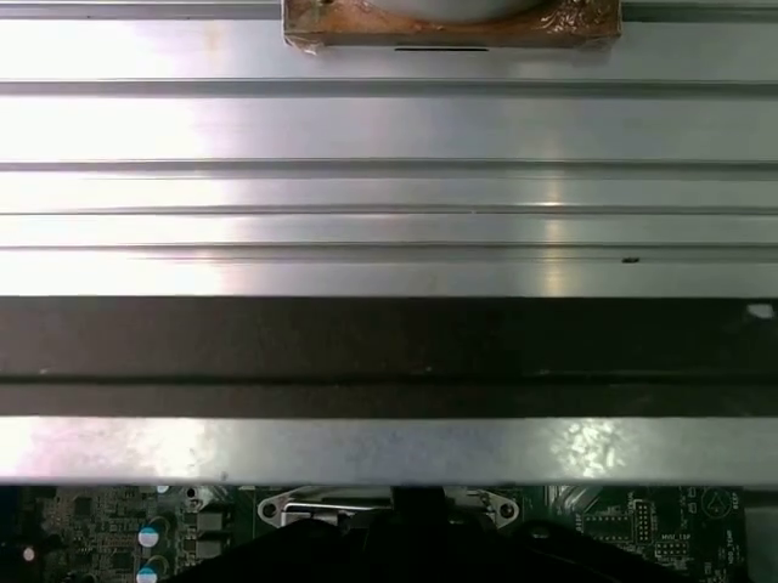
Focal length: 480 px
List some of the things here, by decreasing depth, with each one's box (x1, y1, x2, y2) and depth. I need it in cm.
brown box: [283, 0, 621, 51], 22.1 cm
green circuit board: [13, 486, 745, 583], 19.0 cm

